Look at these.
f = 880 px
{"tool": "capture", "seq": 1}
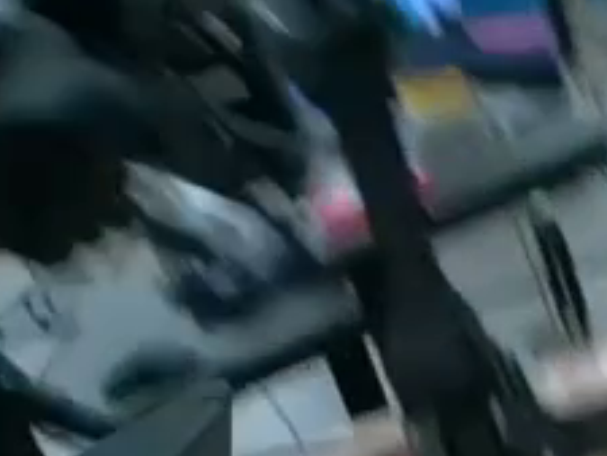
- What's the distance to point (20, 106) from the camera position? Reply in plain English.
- The depth of point (20, 106) is 0.230m.
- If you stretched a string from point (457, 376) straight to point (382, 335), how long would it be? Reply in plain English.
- Point (382, 335) lies at a distance from point (457, 376) of about 0.069m.
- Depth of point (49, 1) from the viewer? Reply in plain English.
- From the viewpoint of this photo, point (49, 1) is 0.283m away.
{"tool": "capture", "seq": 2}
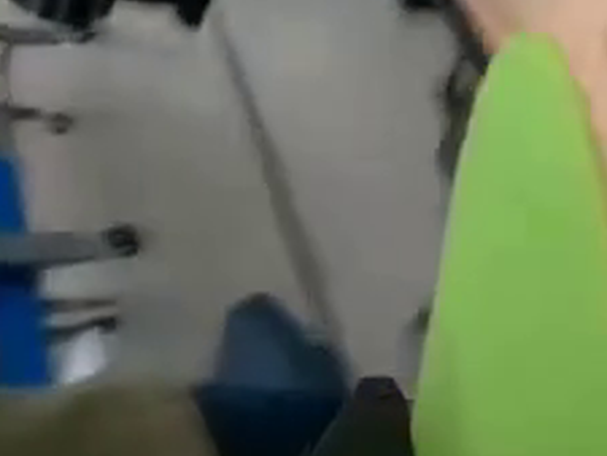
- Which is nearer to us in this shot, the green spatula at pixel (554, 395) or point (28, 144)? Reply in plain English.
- Of the green spatula at pixel (554, 395) and point (28, 144), the lower depth value goes to the green spatula at pixel (554, 395).
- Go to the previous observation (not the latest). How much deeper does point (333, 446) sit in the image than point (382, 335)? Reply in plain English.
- The range offset of point (333, 446) beyond point (382, 335) is 0.173m.
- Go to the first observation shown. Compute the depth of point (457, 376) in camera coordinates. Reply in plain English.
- The camera is separated from point (457, 376) by 0.679m.
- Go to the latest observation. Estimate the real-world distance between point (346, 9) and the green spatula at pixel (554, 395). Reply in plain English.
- Going straight from point (346, 9) to the green spatula at pixel (554, 395) covers 2.228m.
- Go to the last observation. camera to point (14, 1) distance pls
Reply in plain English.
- Point (14, 1) has a depth from the camera of 0.786m.
